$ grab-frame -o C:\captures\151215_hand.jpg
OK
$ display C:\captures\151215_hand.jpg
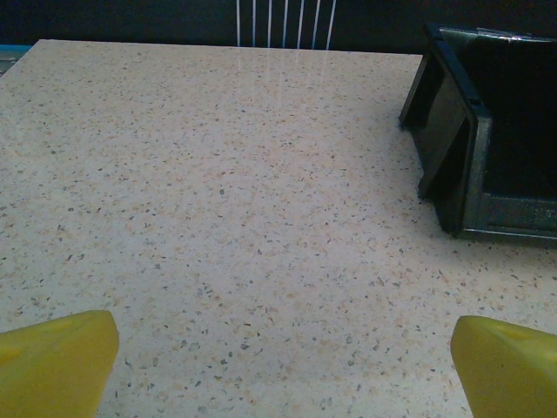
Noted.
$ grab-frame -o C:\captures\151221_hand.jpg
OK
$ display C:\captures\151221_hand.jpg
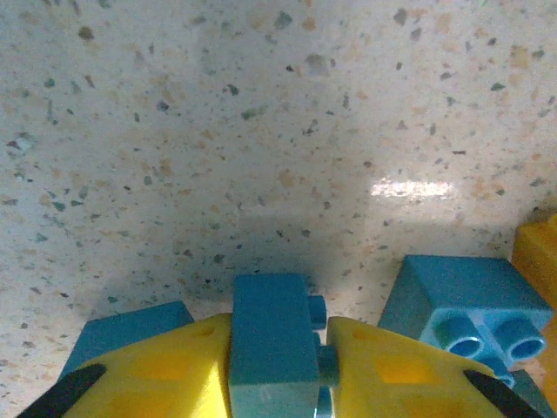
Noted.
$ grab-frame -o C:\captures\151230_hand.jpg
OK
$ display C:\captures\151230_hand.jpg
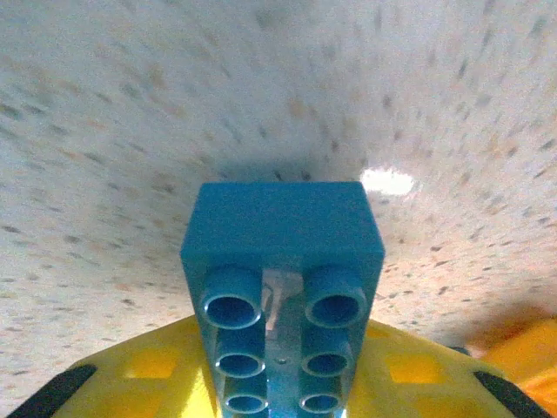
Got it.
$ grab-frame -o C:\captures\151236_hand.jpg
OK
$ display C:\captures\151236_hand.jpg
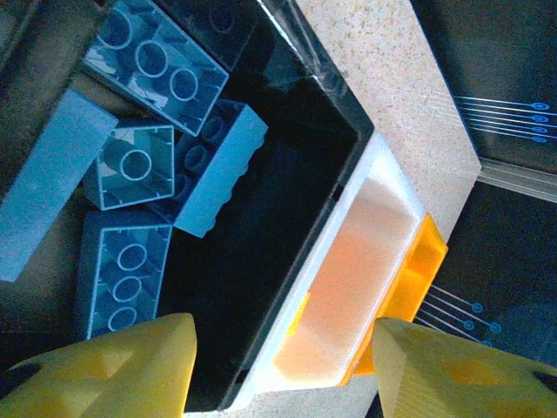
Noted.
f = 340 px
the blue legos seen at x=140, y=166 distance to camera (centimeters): 14
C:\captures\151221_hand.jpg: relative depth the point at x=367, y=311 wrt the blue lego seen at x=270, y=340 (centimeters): 3
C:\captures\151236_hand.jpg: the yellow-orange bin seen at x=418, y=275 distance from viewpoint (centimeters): 33
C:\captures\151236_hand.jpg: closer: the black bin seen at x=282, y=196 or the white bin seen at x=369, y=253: black bin
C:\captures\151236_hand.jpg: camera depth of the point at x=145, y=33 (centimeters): 12
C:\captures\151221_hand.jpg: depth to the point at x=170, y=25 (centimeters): 6
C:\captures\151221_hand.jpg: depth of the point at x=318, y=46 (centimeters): 6
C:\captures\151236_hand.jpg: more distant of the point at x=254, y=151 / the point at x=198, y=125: point at x=254, y=151
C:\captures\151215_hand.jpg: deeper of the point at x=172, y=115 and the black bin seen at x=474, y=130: point at x=172, y=115
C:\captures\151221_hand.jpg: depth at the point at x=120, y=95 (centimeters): 7
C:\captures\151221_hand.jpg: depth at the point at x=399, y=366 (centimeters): 7
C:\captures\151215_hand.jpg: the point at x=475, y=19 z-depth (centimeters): 41
